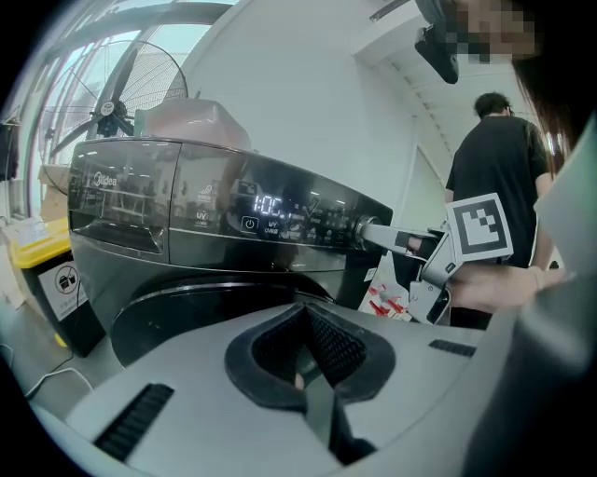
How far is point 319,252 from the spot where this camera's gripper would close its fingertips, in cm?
9.5

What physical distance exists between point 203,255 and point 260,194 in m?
0.09

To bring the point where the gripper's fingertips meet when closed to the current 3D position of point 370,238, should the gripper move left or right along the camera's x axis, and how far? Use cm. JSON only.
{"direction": "right", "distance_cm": 9.2}

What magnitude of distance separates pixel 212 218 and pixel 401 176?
6.417 ft

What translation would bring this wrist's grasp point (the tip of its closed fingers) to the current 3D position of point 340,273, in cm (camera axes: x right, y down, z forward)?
(6.2, 1.2, 12.7)

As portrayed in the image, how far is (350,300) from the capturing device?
288mm

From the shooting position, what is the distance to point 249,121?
2.177 feet

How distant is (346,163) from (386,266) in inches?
40.17

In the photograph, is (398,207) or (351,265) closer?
(351,265)

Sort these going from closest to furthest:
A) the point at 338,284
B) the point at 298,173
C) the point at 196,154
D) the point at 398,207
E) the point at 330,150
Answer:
the point at 196,154 → the point at 298,173 → the point at 338,284 → the point at 330,150 → the point at 398,207

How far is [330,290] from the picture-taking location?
239mm

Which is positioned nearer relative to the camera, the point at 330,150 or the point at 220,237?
the point at 220,237

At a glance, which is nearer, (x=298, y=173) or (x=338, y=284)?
(x=298, y=173)

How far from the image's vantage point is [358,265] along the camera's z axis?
257 millimetres

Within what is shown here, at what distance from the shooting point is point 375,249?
0.27 meters

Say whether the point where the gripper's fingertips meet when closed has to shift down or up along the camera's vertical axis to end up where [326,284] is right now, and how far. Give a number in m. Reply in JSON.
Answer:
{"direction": "down", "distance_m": 0.028}

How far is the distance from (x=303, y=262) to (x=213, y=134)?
9.04 inches

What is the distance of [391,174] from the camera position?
1309mm

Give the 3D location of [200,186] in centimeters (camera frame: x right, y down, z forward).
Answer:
(-9.6, -4.7, 11.4)

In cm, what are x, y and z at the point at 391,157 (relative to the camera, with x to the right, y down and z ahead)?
(97.5, -84.1, 123.8)

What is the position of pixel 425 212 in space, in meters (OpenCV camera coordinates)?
(2.292, -0.426, 2.048)

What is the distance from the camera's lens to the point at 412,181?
61.37 inches

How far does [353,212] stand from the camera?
20.9 cm

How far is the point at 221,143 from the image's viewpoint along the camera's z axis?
0.18 m

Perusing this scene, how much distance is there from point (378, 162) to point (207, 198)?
1.51 m

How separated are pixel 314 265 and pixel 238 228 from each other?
0.382ft

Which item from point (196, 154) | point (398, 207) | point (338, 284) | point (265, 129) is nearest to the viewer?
point (196, 154)
